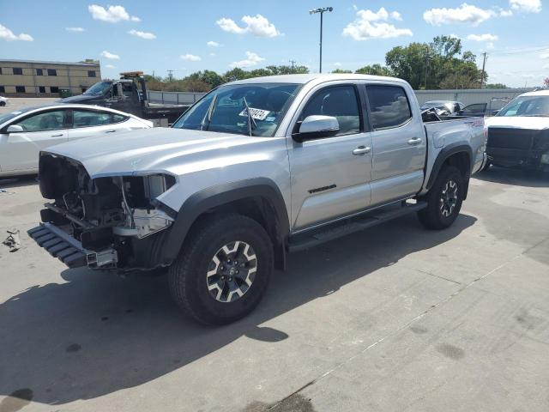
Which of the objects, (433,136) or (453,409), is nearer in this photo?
(453,409)

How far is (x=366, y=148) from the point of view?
14.8 feet

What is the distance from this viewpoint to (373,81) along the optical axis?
16.1ft

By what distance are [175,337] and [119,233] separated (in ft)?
3.09

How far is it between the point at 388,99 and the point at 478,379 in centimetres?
315

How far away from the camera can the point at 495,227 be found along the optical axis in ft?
20.9

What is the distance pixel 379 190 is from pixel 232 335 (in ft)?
7.56

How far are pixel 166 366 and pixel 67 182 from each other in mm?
1896

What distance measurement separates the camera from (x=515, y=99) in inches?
440

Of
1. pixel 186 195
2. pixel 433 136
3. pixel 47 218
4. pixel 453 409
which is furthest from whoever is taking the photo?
pixel 433 136

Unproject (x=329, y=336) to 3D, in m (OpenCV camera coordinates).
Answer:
(0.43, 1.02, 3.45)

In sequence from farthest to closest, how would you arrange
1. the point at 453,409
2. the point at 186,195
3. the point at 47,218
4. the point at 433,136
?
the point at 433,136 > the point at 47,218 > the point at 186,195 > the point at 453,409

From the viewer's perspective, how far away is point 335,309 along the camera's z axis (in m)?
3.91

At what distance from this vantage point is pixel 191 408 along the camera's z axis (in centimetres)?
267

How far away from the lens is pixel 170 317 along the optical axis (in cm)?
379

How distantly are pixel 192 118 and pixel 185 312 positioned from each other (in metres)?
2.20

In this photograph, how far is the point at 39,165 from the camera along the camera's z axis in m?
3.96

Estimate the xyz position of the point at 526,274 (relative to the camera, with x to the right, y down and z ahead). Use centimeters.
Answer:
(267, 72, 468)

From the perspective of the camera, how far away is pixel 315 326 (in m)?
3.61

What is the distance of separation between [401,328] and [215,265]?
5.20 ft

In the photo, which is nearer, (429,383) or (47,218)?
(429,383)

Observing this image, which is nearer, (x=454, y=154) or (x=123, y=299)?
(x=123, y=299)

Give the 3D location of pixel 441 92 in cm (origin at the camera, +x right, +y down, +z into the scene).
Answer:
(1443, -983, 3822)
